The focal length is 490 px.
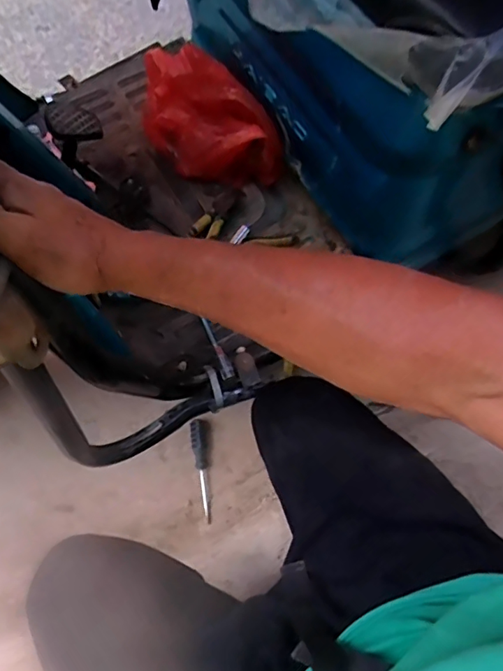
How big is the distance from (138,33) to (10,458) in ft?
4.045

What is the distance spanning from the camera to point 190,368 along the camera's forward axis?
28.17 inches

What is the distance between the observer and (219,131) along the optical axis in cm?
80.9

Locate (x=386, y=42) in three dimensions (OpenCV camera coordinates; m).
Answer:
(0.129, -0.281, 0.470)

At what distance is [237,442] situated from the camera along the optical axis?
95.7 cm

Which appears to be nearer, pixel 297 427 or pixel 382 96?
pixel 382 96

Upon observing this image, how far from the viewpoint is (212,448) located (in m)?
0.965

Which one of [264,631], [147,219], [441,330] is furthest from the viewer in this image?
[147,219]

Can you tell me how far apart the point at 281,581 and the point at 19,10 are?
1.738m

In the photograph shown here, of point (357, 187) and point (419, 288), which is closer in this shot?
point (419, 288)

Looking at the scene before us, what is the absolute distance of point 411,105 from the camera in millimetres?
482

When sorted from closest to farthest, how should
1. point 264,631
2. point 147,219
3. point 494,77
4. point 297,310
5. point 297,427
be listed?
point 297,310 < point 494,77 < point 264,631 < point 297,427 < point 147,219

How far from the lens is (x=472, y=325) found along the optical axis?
26.8 centimetres

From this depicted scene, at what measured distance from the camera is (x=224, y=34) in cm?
82.8

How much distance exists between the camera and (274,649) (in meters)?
0.487

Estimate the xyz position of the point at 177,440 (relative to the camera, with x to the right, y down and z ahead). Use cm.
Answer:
(-14.5, 20.5, 95.6)

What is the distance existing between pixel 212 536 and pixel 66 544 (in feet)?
1.213

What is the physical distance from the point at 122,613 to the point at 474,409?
462mm

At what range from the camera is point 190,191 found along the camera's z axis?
0.854 metres

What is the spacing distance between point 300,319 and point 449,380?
0.093 meters

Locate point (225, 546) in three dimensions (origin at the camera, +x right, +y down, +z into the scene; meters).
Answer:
(-0.047, 0.377, 0.876)

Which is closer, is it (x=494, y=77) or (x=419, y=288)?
(x=419, y=288)

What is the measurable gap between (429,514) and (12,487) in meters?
0.845
